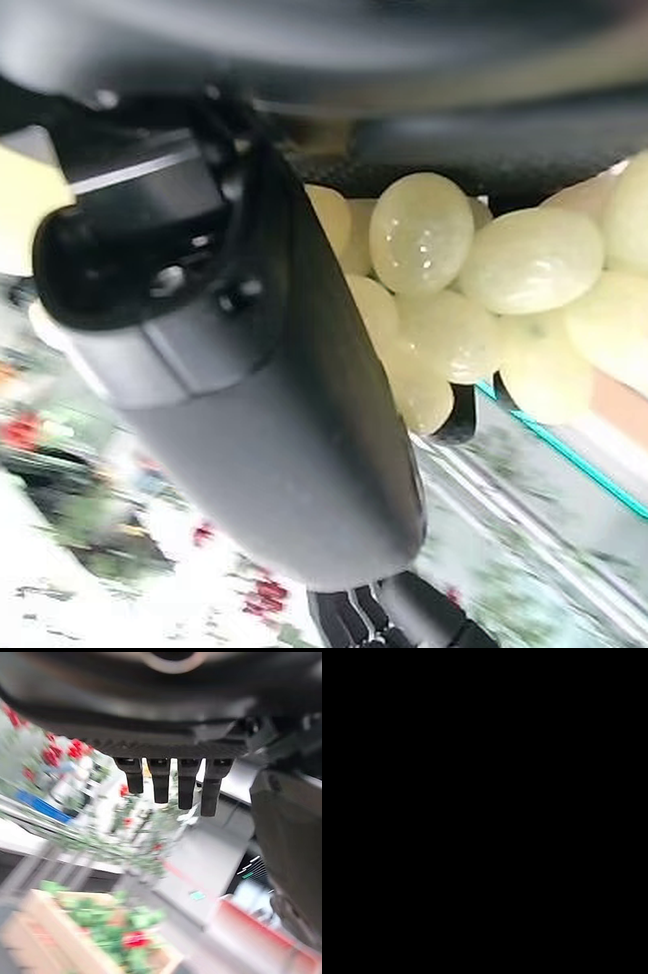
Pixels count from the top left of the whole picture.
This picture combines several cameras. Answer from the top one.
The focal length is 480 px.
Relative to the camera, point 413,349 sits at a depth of 10.1 centimeters.
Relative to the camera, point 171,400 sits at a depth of 5.9 centimeters.
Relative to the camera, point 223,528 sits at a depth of 7.7 centimeters.
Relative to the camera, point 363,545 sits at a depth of 8.4 centimeters.
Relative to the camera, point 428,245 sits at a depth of 9.0 centimeters.
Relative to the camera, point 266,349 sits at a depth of 5.6 centimeters.
